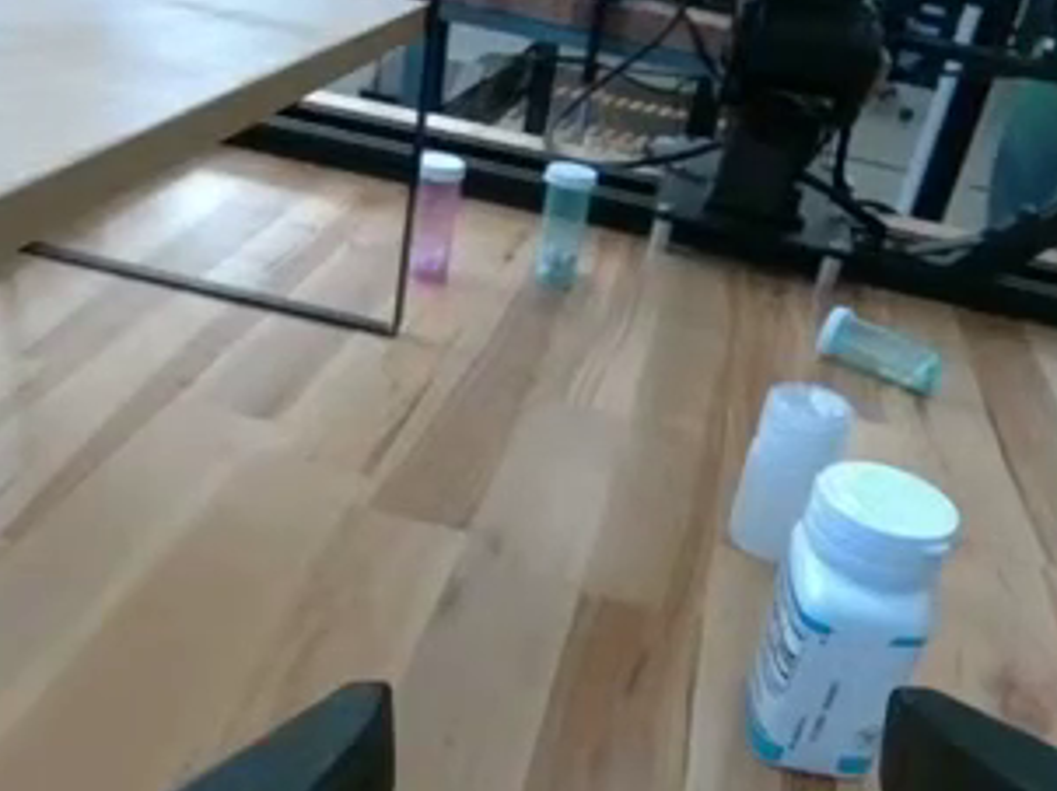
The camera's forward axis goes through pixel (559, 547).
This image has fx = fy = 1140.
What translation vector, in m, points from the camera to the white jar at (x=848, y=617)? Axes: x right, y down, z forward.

(0.077, 0.019, 0.301)

